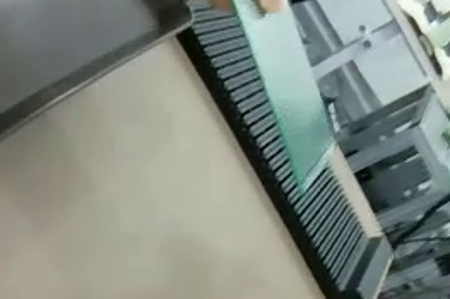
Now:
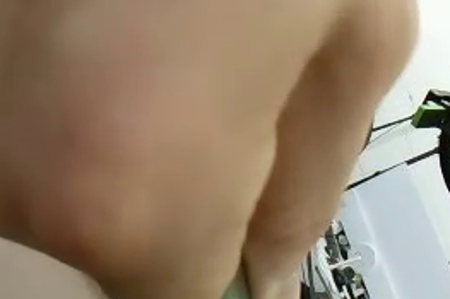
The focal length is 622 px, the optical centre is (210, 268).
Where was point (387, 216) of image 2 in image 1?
out of view
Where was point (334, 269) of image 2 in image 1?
out of view
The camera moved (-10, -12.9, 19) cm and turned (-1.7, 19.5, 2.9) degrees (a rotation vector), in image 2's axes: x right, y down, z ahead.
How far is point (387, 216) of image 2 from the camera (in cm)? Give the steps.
Same point in image 1: out of view, so can't triangulate
Estimated depth ≈ 250.5 cm
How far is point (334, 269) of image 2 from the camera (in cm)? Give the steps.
Same point in image 1: out of view, so can't triangulate
Estimated depth ≈ 256.9 cm
